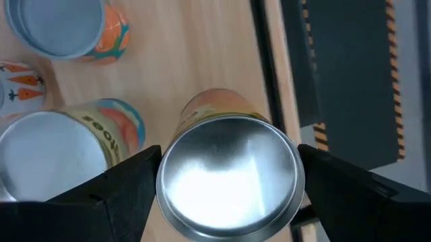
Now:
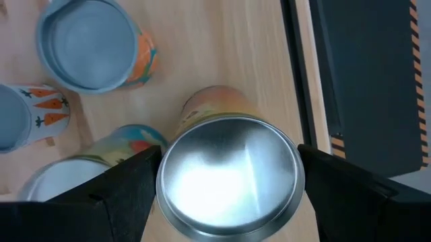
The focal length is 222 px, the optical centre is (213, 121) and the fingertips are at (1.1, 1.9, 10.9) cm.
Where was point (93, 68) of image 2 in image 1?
[62, 34]
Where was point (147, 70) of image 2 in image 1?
[118, 45]
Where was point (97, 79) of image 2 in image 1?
[64, 46]
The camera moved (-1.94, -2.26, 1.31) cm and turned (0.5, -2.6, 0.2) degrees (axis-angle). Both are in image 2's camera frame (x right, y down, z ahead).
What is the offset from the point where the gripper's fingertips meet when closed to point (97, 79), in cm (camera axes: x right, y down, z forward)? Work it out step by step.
Same point in image 1: (64, 46)
Lens distortion: small
Corrected for the turn = (64, 46) rotated by (-0.5, 2.6, -0.2) degrees = (78, 51)
Disparity in y = 51 − 79 = -28 px
Pixels from centre = 51 − 121 = -70 px
Depth = (focal length × move down − pixels from centre × move ahead) / disparity = (222 × (-2.26) − (-70) × 1.31) / (-28) = (-501.72 − (-91.7)) / (-28) = -410.02 / (-28) = 14.6 cm
Right of the camera = (x − centre x) × depth / focal length = (97 − 213) × 14.6 / 222 = -7.6 cm
Down from the camera = (y − centre y) × depth / focal length = (79 − 121) × 14.6 / 222 = -2.8 cm
From the fingertips = (right, down, depth) − fingertips = (-7.6, -2.8, 14.6) − (1.1, 1.9, 10.9) = (-8.7, -4.7, 3.7) cm
If I closed now, would that point be between the fingertips? no
